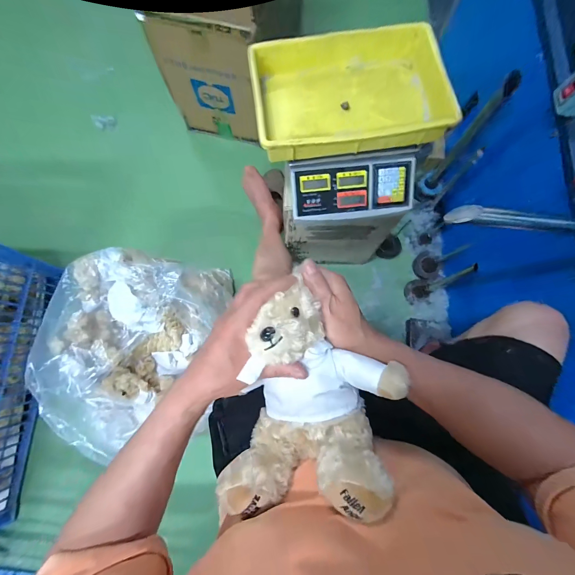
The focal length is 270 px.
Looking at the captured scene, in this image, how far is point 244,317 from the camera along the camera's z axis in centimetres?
28.6

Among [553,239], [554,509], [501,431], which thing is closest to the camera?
[554,509]

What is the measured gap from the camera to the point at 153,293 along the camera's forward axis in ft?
2.197

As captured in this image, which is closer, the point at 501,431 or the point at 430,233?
the point at 501,431

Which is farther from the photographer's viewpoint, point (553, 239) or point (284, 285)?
point (553, 239)

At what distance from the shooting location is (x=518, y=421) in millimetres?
287

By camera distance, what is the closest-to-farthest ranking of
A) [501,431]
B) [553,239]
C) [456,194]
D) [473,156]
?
[501,431], [553,239], [473,156], [456,194]

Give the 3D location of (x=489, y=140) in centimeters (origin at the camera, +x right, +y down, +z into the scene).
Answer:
(58.2, -42.1, 77.0)

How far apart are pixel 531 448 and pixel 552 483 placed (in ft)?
0.107

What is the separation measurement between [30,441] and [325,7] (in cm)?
241.6

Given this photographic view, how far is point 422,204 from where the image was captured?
100.2cm

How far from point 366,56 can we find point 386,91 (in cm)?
10.9

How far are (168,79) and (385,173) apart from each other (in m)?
0.865

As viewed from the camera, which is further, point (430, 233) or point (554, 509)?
point (430, 233)

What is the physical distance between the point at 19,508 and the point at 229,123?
4.783 feet

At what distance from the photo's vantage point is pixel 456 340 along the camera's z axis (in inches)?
21.12

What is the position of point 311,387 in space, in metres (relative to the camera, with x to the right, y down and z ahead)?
(0.026, 0.107, 0.288)

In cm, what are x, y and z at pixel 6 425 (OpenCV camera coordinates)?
(-85.6, 42.0, 81.3)

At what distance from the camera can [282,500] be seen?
0.863ft

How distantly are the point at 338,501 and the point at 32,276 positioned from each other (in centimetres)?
112.5

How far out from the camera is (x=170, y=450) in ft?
0.946

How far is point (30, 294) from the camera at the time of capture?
877 mm

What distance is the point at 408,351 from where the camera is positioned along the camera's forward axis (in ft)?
1.016
